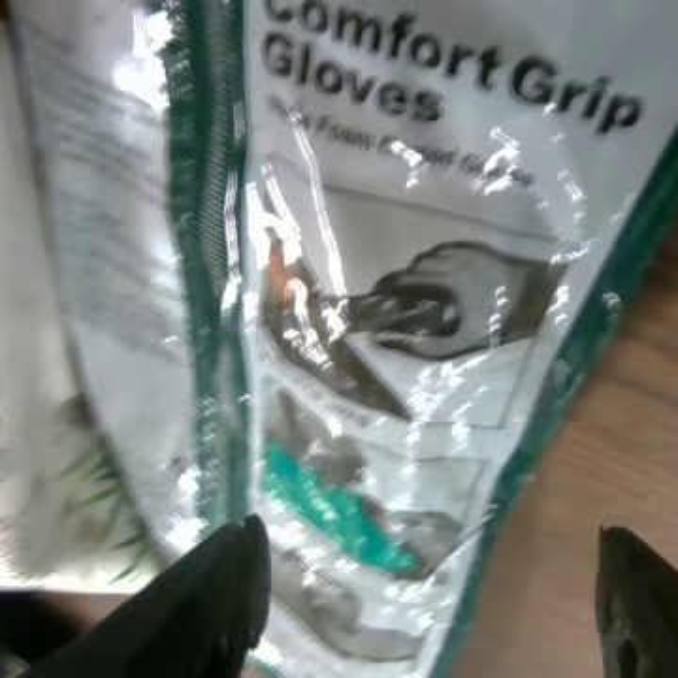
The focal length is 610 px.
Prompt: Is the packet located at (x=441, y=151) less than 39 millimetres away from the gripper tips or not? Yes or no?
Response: No

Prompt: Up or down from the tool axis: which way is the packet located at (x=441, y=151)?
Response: Up

